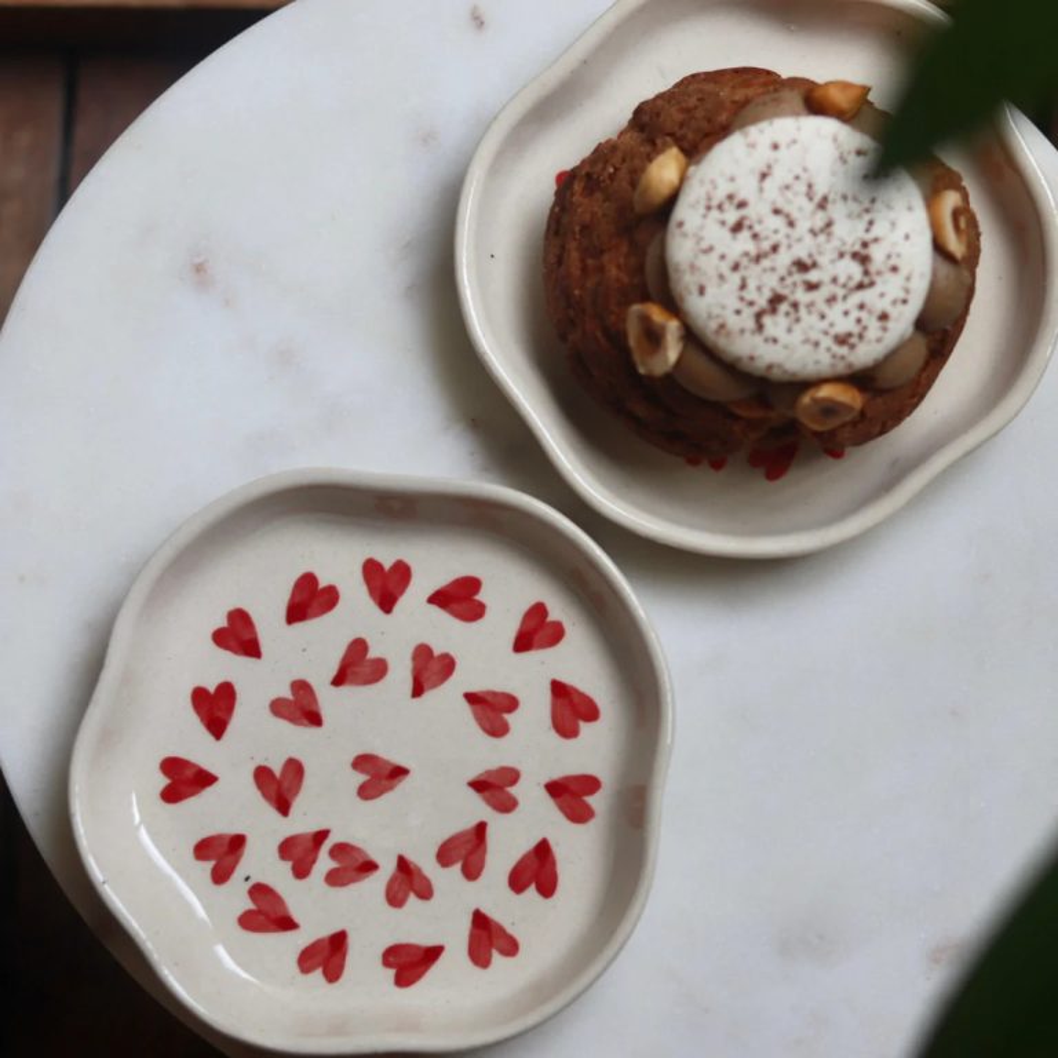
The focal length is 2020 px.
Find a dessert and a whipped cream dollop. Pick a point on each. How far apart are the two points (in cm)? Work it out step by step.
Dessert: pixel (755, 266), depth ≈ 37.4 cm
Whipped cream dollop: pixel (798, 251), depth ≈ 37.3 cm
Offset across the image ≈ 0.8 cm
Depth offset = 37.4 - 37.3 = 0.1 cm
Total distance = √(offset across the image² + depth offset²) = √(0.8² + 0.1²) = 0.8 cm
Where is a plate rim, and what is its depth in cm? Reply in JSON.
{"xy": [393, 488], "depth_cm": 39.5}
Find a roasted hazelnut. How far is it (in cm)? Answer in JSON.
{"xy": [828, 405], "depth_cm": 37.5}
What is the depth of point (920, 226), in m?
0.374
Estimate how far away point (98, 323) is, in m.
0.413
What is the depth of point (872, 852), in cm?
41.2
